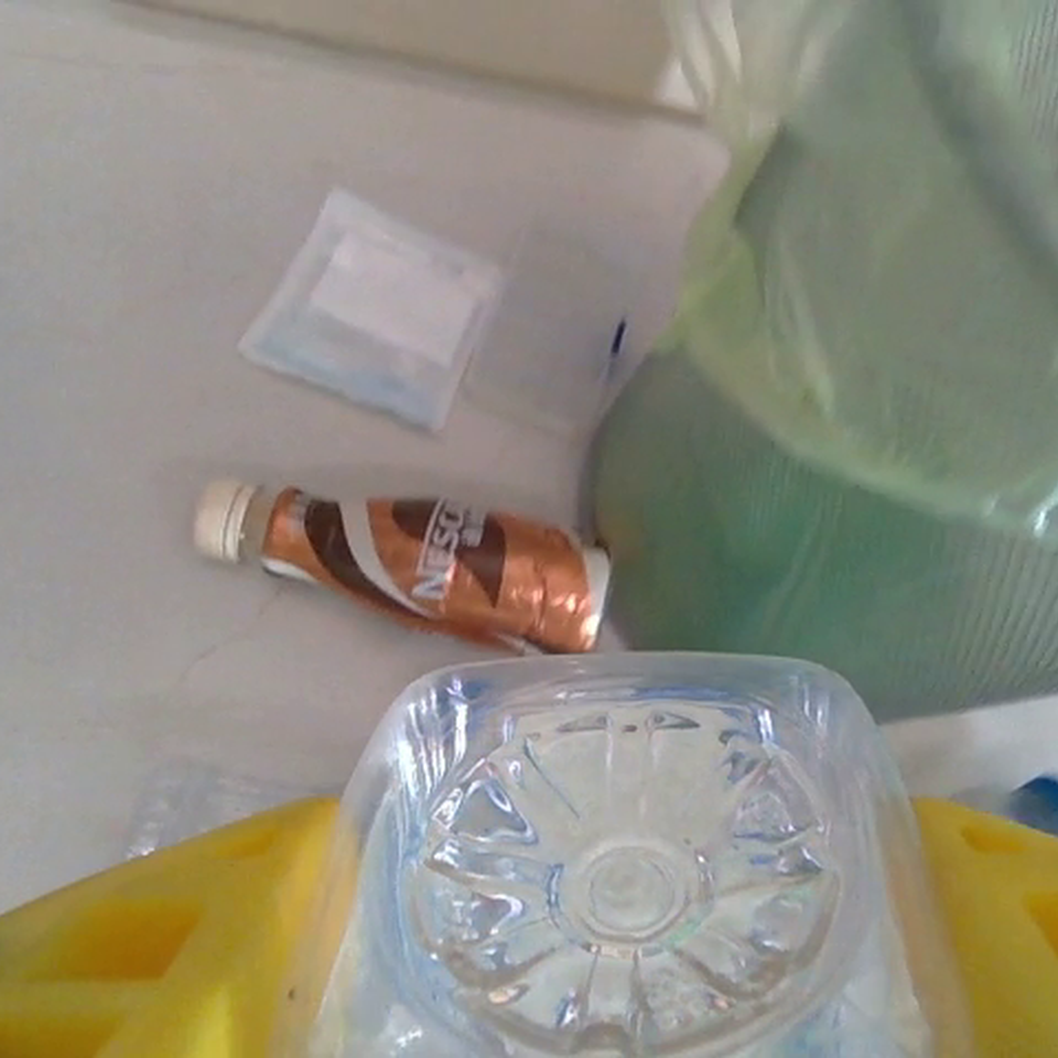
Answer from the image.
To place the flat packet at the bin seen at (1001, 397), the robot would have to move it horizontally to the right in the image.
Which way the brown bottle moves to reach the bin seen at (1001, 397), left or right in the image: right.
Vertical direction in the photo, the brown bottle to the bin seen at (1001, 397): up.
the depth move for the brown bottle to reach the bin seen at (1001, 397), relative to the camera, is closer
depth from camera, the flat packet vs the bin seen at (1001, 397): farther
